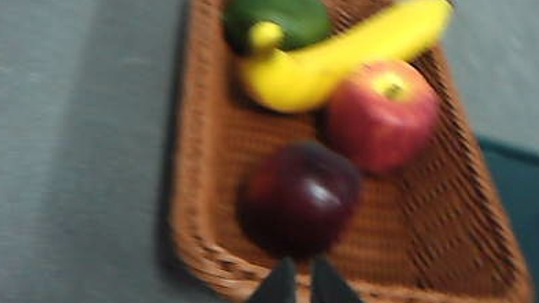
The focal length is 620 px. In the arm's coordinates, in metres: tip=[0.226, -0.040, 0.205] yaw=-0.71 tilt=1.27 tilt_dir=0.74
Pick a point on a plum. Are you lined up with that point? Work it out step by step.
Plum: pixel (299, 198)
Spot straight below the gripper: below the picture
Offset right in the picture: about 0.042 m
Offset up in the picture: about 0.147 m
Picture right, in the arm's axes = (cos(yaw), sin(yaw)) = (cos(-0.71), sin(-0.71)) = (0.758, -0.652)
Picture up, in the arm's axes = (-sin(yaw), cos(yaw)) = (0.652, 0.758)
Move = offset right * picture right + offset up * picture up = 0.042 * (0.758, -0.652) + 0.147 * (0.652, 0.758) = (0.128, 0.084) m
New position = tip + move = (0.226, -0.040) + (0.128, 0.084) = (0.354, 0.044) m
Distance to move = sqrt(0.128^2 + 0.084^2) = 0.153 m
Lined up (within 0.02 m)? 0.153 >= 0.02, so no
